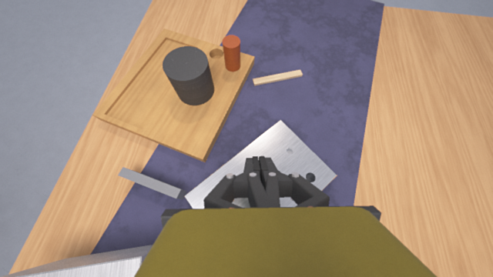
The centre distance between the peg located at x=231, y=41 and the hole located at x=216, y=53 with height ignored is 33 millimetres.
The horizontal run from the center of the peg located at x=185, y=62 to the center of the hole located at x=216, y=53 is 68 millimetres.
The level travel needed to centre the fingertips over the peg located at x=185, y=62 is 132 millimetres.
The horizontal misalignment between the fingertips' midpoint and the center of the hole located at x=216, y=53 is 179 millimetres.
